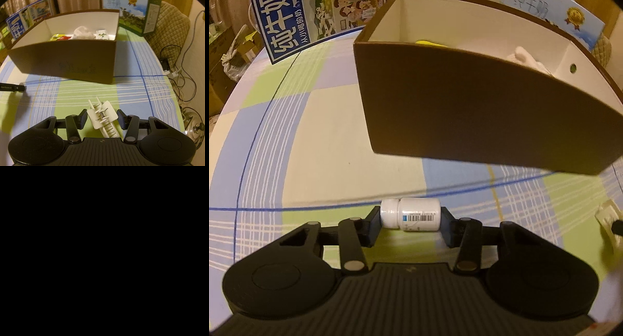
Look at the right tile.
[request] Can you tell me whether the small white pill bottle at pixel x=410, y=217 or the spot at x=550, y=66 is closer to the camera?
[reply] The small white pill bottle at pixel x=410, y=217.
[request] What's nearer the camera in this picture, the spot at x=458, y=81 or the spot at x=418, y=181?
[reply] The spot at x=458, y=81.
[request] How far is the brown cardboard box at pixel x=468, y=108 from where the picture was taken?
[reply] 12.9 cm.
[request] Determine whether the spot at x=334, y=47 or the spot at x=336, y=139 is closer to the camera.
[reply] The spot at x=336, y=139.
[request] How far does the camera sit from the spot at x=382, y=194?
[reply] 17.5 cm.
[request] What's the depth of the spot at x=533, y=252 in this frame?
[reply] 6.0 cm.
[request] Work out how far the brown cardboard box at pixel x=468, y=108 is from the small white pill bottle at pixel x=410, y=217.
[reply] 8.8 cm.
